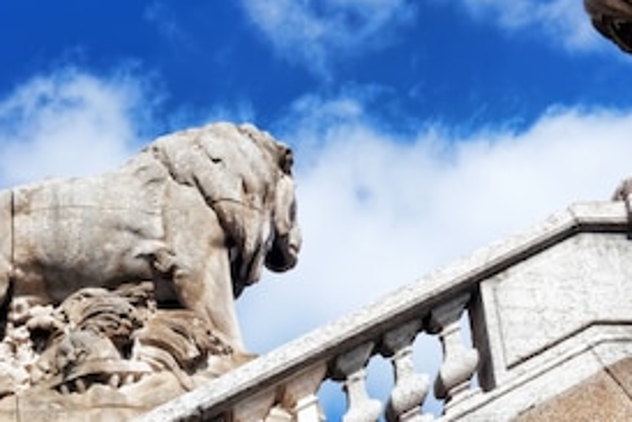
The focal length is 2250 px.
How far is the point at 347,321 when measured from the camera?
9.16 metres

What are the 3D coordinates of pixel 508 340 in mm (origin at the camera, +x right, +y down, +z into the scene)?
(794, 532, 9282)

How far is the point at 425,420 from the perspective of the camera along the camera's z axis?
905 centimetres

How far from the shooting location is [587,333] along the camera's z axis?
934 cm

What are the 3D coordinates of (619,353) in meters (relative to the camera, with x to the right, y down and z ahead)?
(1.25, 0.59, 9.26)

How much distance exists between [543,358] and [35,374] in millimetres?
3726

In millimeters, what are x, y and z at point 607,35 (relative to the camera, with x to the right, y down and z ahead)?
(1563, -939, 12072)

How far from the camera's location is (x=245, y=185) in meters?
13.4

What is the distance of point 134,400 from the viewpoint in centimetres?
1180

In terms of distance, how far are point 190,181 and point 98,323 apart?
1272 millimetres

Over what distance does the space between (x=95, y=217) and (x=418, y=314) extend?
151 inches

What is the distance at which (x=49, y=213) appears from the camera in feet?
41.6

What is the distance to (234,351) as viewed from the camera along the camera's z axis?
12.6 meters

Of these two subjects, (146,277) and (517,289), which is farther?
(146,277)

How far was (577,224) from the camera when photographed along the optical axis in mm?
9691

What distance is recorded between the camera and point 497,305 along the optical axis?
9385 mm

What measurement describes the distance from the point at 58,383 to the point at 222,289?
1425 mm

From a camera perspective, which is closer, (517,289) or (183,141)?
(517,289)

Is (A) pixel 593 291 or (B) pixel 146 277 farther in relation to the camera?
(B) pixel 146 277

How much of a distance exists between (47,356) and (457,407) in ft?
12.0

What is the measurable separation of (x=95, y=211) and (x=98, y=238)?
7.1 inches
